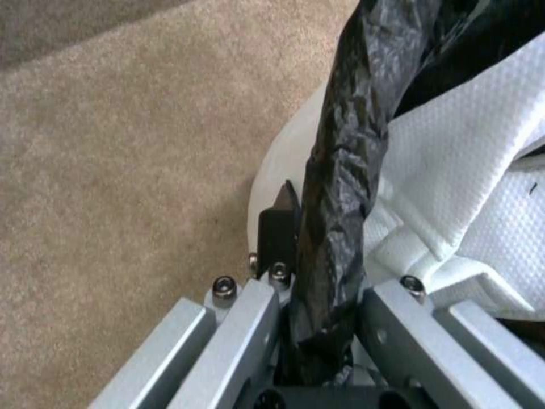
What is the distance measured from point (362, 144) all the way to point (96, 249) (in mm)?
330

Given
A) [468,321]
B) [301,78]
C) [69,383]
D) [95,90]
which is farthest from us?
[301,78]

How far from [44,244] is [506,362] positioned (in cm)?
38.4

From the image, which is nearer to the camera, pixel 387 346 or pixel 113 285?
pixel 387 346

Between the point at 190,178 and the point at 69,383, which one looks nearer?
the point at 69,383

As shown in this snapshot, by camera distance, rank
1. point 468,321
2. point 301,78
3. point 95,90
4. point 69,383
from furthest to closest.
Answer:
1. point 301,78
2. point 95,90
3. point 69,383
4. point 468,321

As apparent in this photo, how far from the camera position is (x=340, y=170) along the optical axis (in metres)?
0.080

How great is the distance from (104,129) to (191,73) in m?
0.130

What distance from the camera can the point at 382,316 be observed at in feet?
0.275

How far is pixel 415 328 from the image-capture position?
0.074m

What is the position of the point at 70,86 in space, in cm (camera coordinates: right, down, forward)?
(-25.0, -11.1, 34.0)

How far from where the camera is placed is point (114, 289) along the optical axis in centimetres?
31.3

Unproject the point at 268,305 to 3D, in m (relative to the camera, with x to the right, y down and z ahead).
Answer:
(-0.001, 0.023, 0.084)

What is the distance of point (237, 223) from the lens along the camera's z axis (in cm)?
37.5

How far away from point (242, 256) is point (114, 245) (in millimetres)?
152

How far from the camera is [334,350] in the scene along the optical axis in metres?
0.084

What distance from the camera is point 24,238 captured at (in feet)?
0.967

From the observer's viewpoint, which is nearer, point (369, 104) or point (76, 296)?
point (369, 104)

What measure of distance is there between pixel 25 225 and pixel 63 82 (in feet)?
0.450

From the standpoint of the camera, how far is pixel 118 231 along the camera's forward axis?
1.069 feet

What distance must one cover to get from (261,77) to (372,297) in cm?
39.2

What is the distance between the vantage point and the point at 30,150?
0.313 meters

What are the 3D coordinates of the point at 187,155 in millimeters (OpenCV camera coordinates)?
(-113, -50, 372)
